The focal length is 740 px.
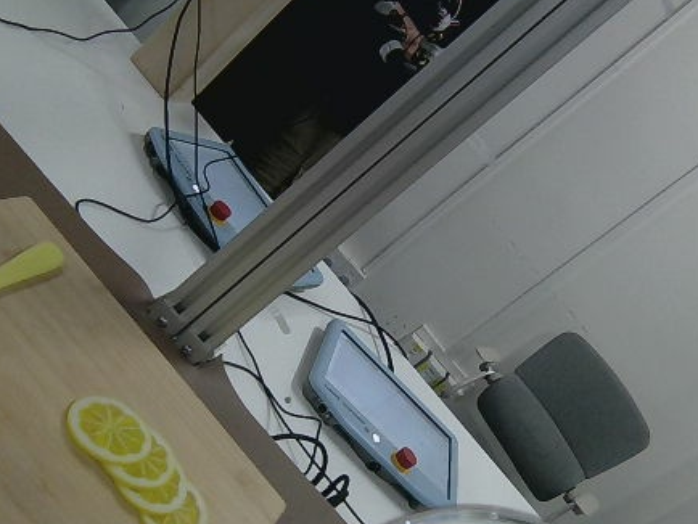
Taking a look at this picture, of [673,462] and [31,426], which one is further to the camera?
[673,462]

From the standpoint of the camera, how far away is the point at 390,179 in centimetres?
58.6

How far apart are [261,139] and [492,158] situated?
41.78 inches

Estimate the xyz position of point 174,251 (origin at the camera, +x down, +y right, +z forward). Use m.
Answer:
(-0.013, -0.226, 0.987)

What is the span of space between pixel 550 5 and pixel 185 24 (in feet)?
2.788

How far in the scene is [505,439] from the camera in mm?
2280

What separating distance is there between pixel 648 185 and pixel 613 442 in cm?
82.7

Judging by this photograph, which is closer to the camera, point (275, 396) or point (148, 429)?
point (148, 429)

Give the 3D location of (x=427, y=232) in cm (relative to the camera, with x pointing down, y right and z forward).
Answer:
(-10.2, 27.0, 255.8)

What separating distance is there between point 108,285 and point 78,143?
0.414 m

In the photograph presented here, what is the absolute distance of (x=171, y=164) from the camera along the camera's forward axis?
1068mm

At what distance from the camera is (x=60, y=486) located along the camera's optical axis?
0.455 meters

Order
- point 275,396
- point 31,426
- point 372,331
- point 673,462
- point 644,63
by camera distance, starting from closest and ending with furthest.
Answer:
point 31,426 < point 275,396 < point 372,331 < point 644,63 < point 673,462

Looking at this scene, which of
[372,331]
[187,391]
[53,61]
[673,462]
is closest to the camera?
[187,391]

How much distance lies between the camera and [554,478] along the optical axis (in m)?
2.202

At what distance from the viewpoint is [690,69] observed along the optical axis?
7.355 feet

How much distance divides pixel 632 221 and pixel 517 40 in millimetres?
2001

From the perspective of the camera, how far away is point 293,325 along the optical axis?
110.6cm

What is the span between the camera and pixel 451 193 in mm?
2507

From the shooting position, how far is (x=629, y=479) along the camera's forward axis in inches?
101.66

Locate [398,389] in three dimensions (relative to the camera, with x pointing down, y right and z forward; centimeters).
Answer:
(20.3, 7.8, 116.7)

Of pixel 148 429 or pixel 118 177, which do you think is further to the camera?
pixel 118 177

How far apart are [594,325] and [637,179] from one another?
0.513 meters
